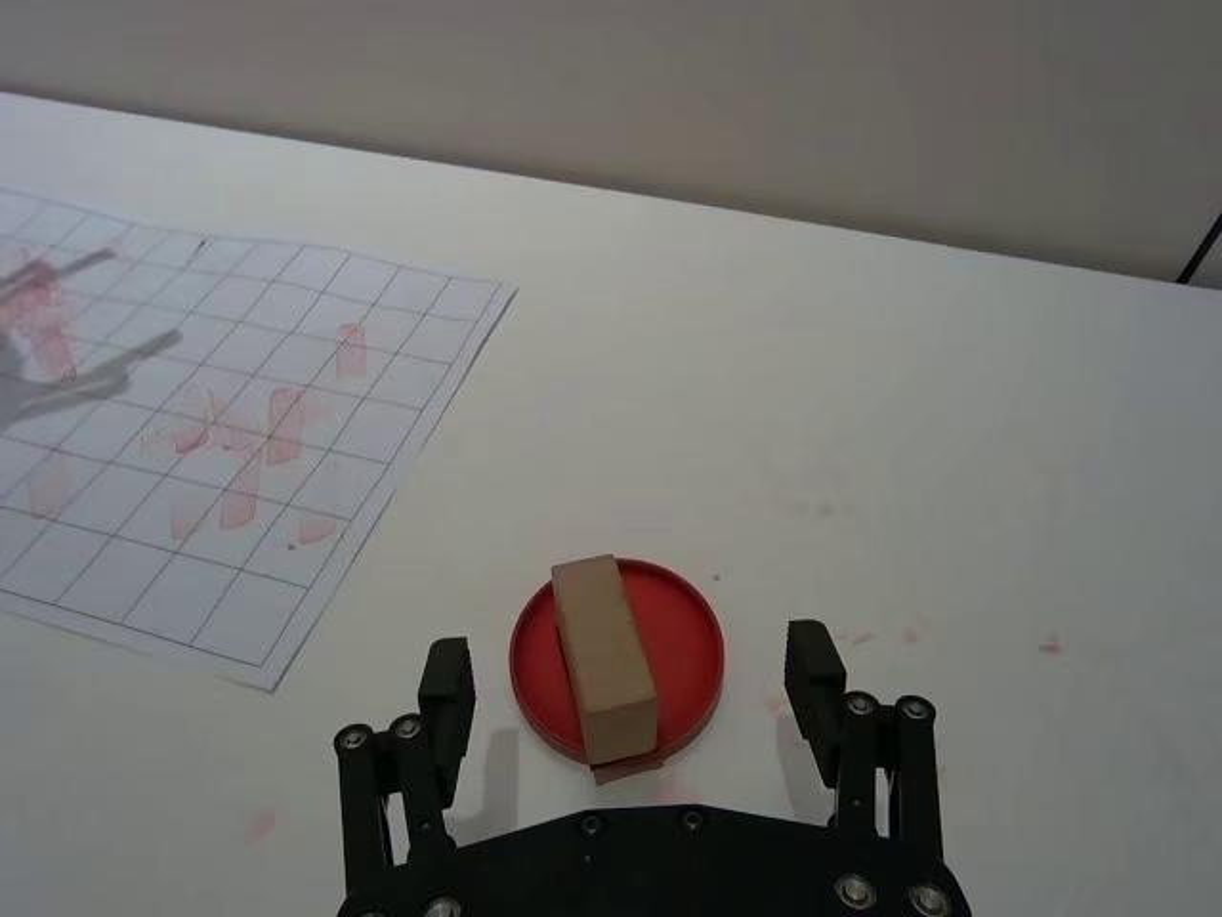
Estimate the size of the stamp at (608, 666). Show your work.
Physical size ≈ 5.4 cm
Endpoints: (586, 560), (627, 756)
Apparent size = √((627 - 586)² + (756 - 560)²) = 200 px
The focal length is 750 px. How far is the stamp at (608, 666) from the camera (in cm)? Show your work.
Distance from the camera = focal length × physical size / apparent size = 750 × 5.4 / 200 = 20.3 cm
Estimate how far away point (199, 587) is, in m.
0.247
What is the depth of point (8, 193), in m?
0.382
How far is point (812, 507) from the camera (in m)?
0.273
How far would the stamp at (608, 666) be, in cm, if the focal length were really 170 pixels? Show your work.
Distance from the camera = focal length × physical size / apparent size = 170 × 5.4 / 200 = 4.6 cm
